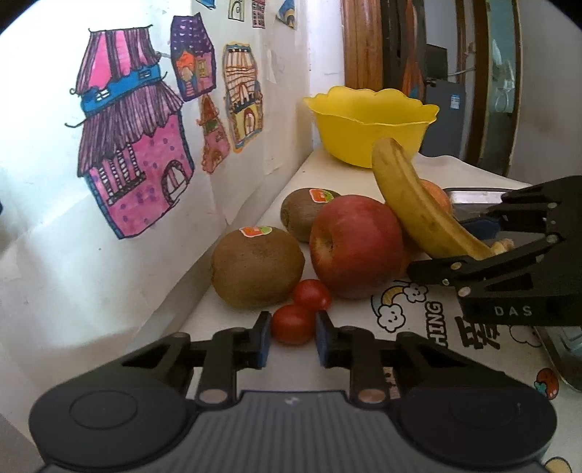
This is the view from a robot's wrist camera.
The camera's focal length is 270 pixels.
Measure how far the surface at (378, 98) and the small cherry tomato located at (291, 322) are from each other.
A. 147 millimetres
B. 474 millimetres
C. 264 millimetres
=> B
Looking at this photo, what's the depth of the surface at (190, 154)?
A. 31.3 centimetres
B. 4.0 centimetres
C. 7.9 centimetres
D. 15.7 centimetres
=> D
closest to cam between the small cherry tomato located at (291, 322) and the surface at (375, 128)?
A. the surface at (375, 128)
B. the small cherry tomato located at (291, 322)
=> B
